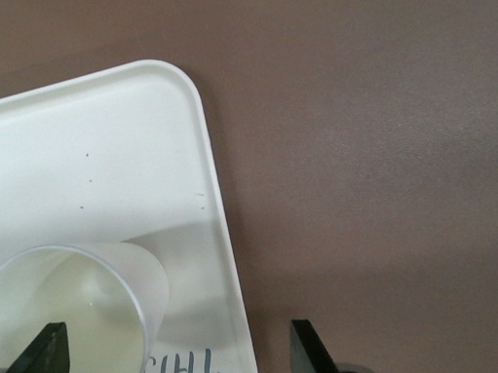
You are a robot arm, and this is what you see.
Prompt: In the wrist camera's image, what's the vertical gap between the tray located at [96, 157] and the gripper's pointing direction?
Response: up: 0.072 metres

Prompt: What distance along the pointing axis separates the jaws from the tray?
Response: ~0.084 metres

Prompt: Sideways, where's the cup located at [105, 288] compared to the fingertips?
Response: left: 0.050 metres

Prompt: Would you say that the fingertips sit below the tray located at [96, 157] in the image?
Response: yes

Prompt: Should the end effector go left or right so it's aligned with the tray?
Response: left

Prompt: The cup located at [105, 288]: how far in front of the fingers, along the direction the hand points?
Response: ~0.072 metres

